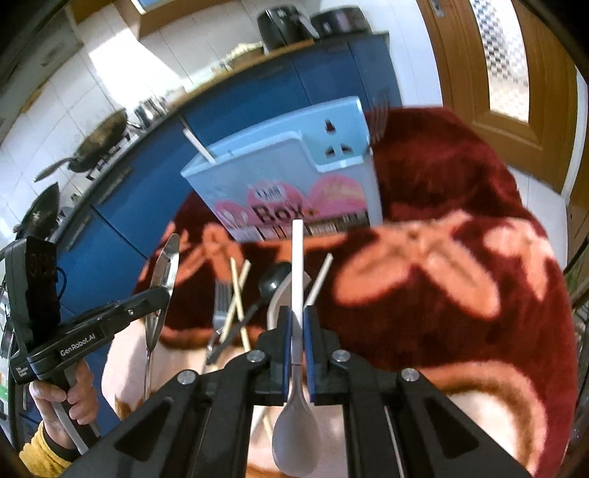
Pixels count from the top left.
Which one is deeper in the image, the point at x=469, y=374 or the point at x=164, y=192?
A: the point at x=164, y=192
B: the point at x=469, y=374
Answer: A
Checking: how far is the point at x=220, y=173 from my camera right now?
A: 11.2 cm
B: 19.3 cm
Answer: B
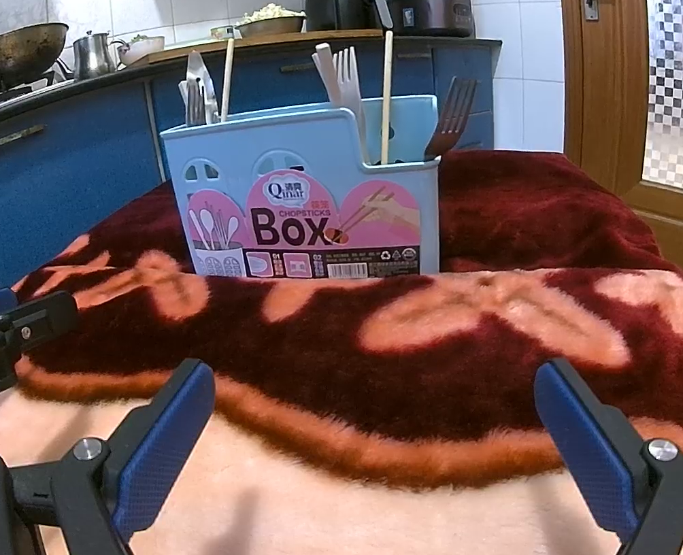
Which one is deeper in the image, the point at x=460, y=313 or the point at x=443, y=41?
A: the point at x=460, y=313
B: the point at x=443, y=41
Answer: B
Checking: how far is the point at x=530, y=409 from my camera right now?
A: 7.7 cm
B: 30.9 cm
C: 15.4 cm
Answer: C
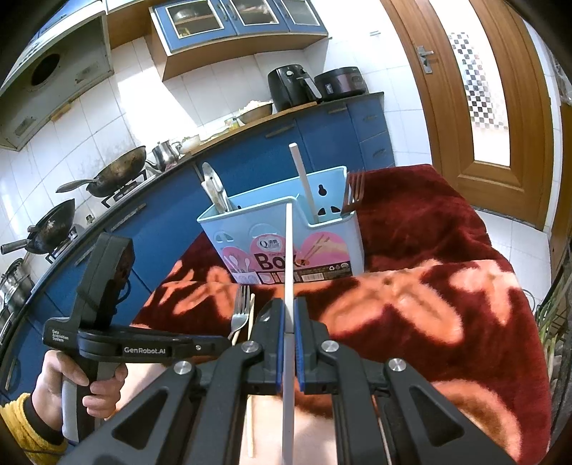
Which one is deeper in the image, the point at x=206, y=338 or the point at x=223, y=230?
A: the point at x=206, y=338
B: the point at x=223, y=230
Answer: B
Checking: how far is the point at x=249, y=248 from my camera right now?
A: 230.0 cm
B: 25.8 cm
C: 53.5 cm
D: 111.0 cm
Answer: B
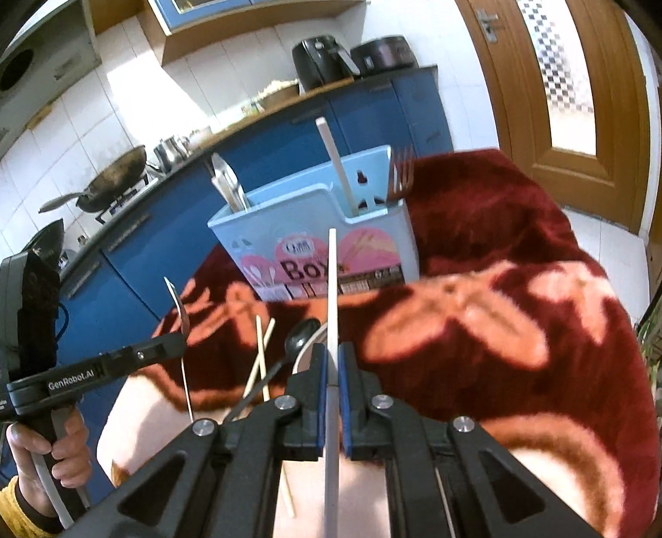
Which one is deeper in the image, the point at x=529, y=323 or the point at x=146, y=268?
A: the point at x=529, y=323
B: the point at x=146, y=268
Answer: B
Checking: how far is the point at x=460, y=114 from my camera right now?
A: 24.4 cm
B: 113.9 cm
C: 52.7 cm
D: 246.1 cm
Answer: B
